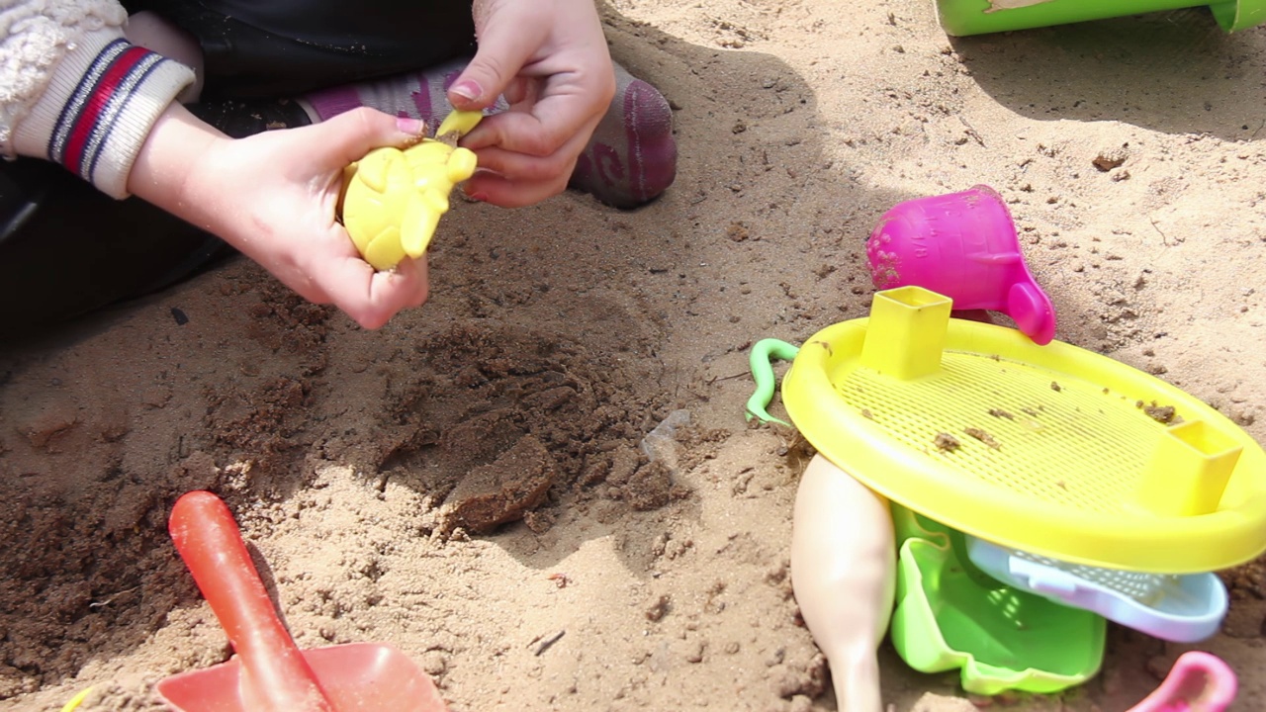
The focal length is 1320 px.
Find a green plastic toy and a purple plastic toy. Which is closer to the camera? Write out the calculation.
Green plastic toy: pixel (984, 618), depth ≈ 47.5 cm
Purple plastic toy: pixel (961, 257), depth ≈ 59.0 cm
Depths: 47.5 < 59.0
Closer to the camera: green plastic toy
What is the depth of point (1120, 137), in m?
0.76
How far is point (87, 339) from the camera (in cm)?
60.4
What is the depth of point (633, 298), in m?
0.65
